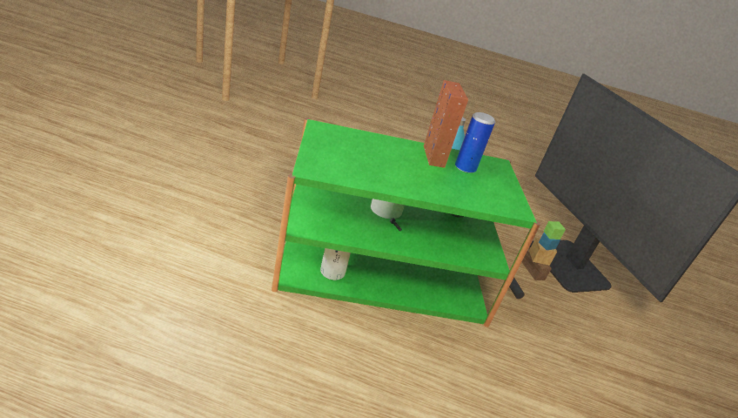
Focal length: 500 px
**Question:** For the log: distance between the block at column 554, row 230 and the can at column 474, row 142? Reply in plain English.
**Answer:** Around 0.4 m.

**Question:** Checking: how far is the monitor at column 632, row 192 from my camera right now? Reply in plain English.
**Answer:** Approximately 1.3 m.

**Question:** Compared with the block at column 554, row 230, is the can at column 474, row 142 closer to the camera? Return a boolean.
**Answer:** True

**Question:** Estimate depth: pixel column 350, row 289. Reply in plain English.
**Answer:** Roughly 1.2 m from the viewpoint.

